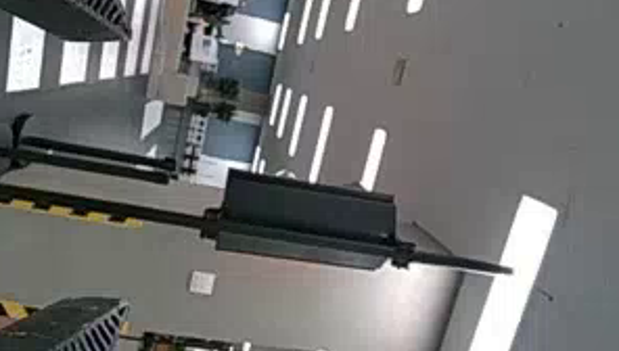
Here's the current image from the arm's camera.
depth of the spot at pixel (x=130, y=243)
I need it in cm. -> ~231.1 centimeters.
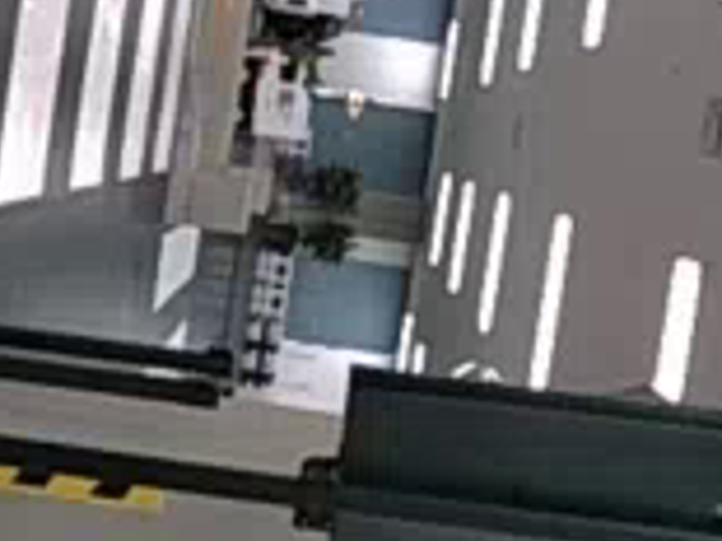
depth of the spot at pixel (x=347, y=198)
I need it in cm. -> ~1042.5 centimeters.
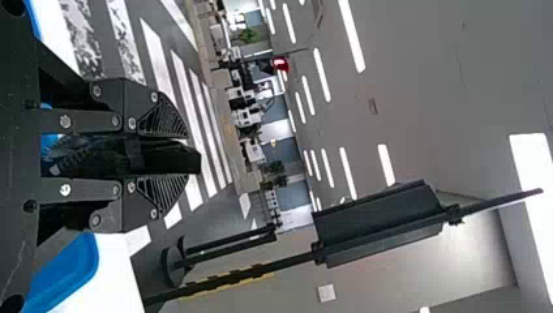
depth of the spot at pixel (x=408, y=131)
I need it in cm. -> ~328.1 centimeters.
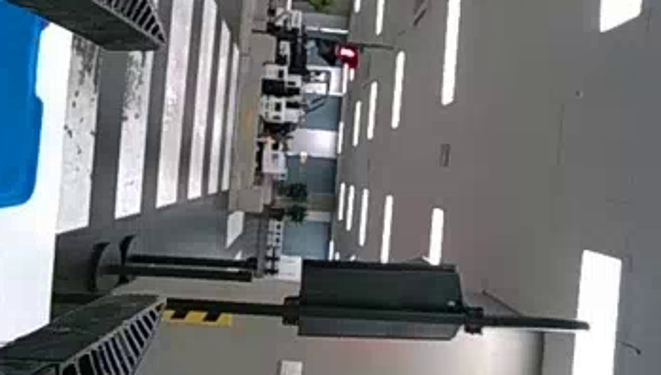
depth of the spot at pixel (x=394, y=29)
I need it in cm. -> ~685.0 centimeters.
